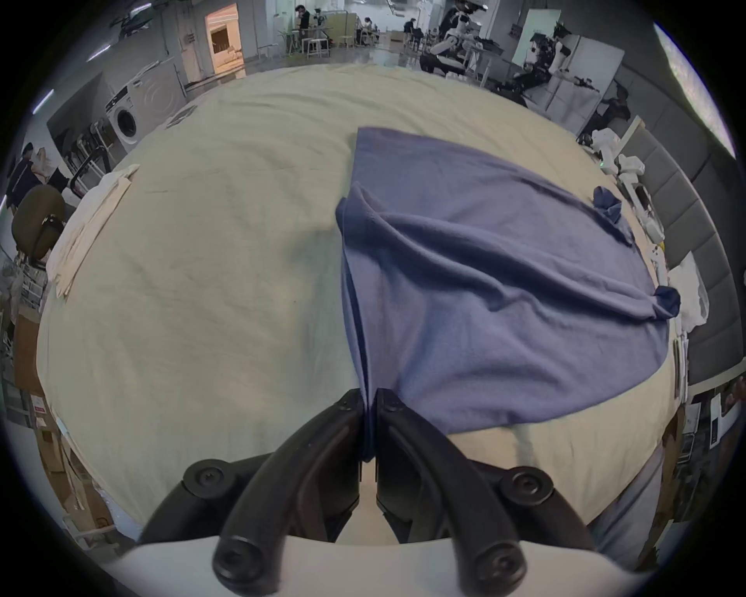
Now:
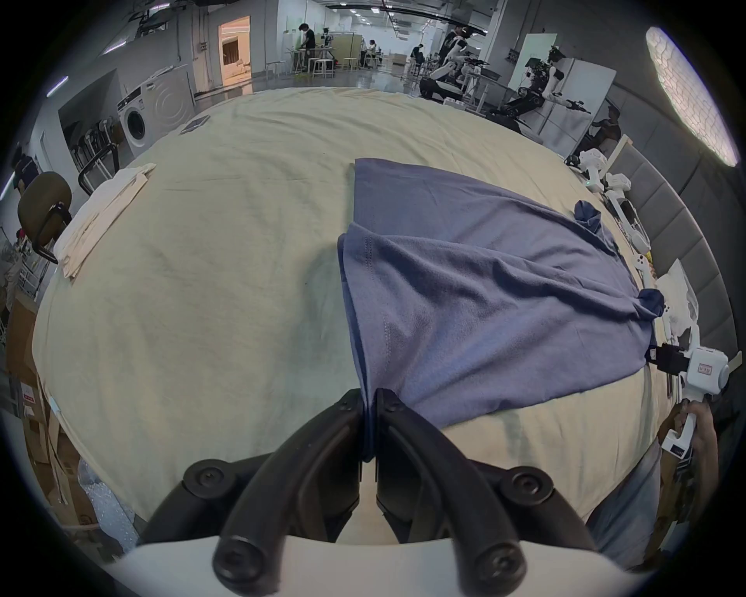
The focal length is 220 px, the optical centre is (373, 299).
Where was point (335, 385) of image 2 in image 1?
hidden
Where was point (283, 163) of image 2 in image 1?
[270, 149]
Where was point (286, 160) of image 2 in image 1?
[274, 145]
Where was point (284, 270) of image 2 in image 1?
[270, 280]
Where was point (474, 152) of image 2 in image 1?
[484, 128]
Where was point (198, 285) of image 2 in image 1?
[181, 301]
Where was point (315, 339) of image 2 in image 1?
[308, 362]
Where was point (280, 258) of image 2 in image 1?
[265, 265]
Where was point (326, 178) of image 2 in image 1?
[317, 163]
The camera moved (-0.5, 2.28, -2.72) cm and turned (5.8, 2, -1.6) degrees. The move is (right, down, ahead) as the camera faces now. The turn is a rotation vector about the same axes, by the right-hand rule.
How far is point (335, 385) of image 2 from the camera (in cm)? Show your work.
Same point in image 1: hidden, so can't triangulate
Depth ≈ 13.8 cm
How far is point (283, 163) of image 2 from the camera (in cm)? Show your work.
Same point in image 1: (270, 149)
Lens distortion: too large to triangulate
Depth ≈ 24.9 cm
